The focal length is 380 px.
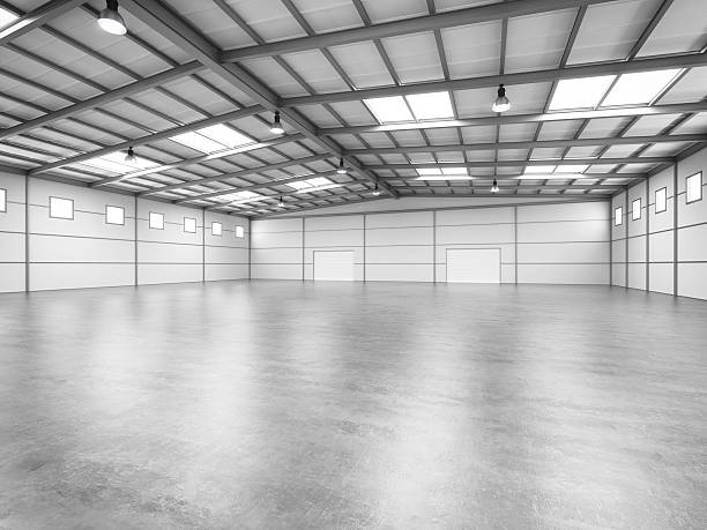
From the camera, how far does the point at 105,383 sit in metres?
4.34

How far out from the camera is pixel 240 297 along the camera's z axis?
15.5 metres

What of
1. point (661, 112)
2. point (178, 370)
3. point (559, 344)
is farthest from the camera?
point (661, 112)

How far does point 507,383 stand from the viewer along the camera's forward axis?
14.3ft

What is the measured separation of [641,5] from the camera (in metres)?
7.48

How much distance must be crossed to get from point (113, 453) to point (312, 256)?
29.3 m

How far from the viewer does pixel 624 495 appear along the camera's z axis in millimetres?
2262

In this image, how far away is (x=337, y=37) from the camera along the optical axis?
8.45 metres

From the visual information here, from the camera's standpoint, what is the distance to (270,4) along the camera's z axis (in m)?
7.75

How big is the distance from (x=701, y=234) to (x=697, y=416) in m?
15.0

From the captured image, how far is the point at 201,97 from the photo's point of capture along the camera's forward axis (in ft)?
38.8

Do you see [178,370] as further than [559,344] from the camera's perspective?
No

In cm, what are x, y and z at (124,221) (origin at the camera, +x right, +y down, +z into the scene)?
(-1402, -268, 2314)

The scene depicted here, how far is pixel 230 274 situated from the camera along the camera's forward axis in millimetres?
31641

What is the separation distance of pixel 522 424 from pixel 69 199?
79.6ft

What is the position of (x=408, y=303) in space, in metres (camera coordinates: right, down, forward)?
(1.94, 1.35, 13.41)

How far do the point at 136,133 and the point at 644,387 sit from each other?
55.1 feet

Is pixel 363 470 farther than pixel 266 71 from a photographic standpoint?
No

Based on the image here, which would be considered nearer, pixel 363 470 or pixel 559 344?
pixel 363 470

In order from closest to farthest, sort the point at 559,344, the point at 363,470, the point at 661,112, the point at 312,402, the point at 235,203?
the point at 363,470 → the point at 312,402 → the point at 559,344 → the point at 661,112 → the point at 235,203

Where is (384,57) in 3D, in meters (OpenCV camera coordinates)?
(0.77, -5.25, 9.55)

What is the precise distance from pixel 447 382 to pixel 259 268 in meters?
31.0

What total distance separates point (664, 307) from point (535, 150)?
28.0ft
